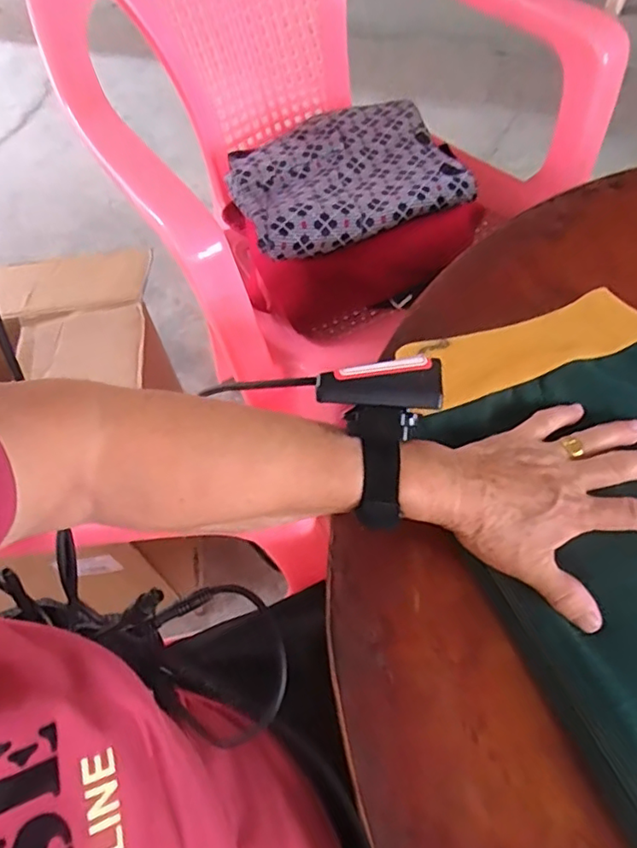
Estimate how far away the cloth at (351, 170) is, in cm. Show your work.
Edge pixels: (245, 219), (447, 146)
Real size ~ 24.1 cm
Size in the image = sqrt((447 - 245)**2 + (219 - 146)**2) = 215 px
Focal length ~ 590 px
Depth = focal length * real size / size in the image = 590 * 24.1 / 215 = 66.1 cm
